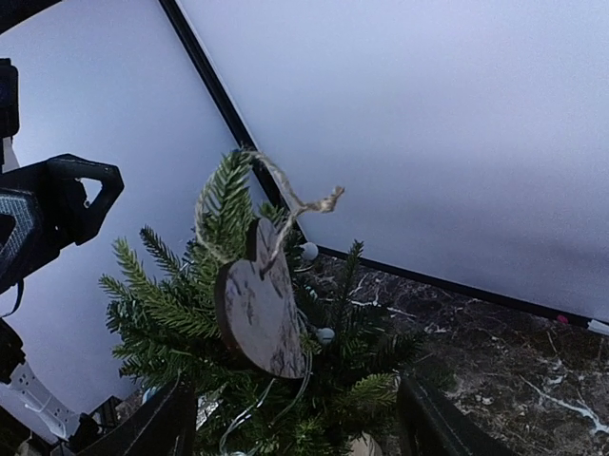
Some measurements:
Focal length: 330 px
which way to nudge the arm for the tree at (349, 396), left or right Right
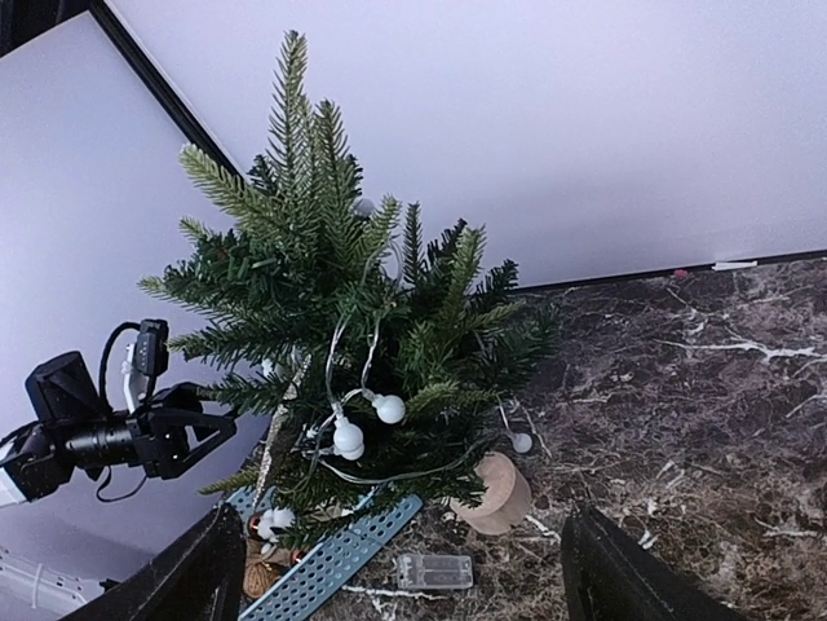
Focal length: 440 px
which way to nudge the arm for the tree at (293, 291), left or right Left
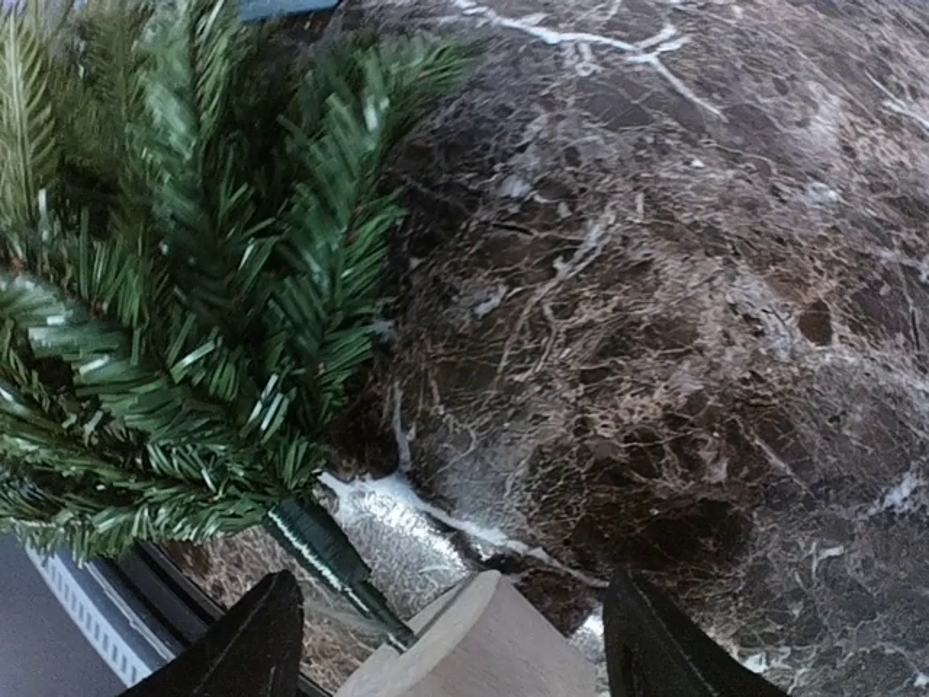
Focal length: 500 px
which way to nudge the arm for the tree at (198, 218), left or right Left
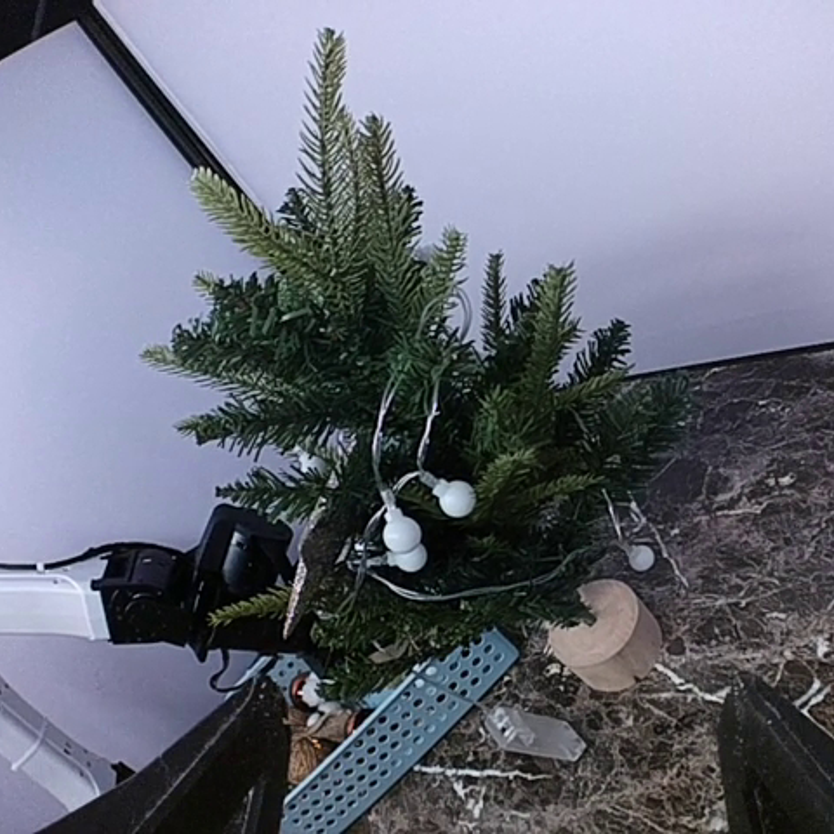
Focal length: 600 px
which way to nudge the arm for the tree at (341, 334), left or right Left
